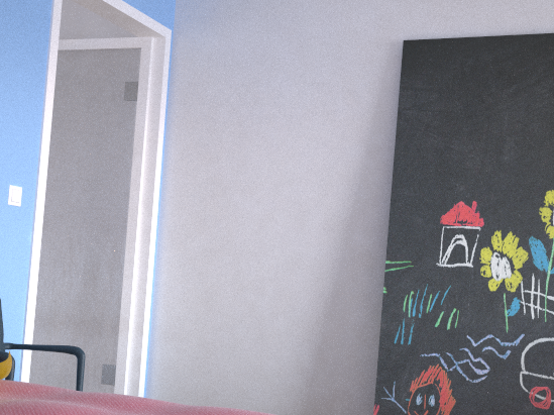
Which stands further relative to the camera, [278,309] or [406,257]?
[278,309]

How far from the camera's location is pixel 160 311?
4699 mm

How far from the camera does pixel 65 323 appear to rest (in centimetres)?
475

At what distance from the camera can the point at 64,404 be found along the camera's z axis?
6.82ft

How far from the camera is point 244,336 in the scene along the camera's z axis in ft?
14.8

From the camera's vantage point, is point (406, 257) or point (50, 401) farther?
point (406, 257)

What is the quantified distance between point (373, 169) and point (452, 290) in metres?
0.73

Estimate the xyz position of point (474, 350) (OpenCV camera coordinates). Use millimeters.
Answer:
(862, 625, 3909)

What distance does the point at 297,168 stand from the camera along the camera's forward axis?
4.50m

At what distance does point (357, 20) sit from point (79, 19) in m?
1.67

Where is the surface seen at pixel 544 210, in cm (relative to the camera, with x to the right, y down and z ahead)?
(117, 1, 392)

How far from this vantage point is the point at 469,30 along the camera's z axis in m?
4.25

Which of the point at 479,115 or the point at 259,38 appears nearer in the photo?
the point at 479,115

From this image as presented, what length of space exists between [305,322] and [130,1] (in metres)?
1.81

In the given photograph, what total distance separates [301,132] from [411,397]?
55.7 inches

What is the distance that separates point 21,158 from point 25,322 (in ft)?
2.26

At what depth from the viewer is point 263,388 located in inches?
175

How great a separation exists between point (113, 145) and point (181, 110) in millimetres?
409

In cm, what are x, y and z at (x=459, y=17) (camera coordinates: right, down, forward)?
(87, -90, 427)

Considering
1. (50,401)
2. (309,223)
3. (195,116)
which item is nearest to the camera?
(50,401)

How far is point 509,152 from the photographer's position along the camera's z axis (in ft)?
13.2

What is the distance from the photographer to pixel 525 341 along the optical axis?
3.84m

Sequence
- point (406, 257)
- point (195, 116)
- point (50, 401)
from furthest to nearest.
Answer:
point (195, 116) > point (406, 257) > point (50, 401)
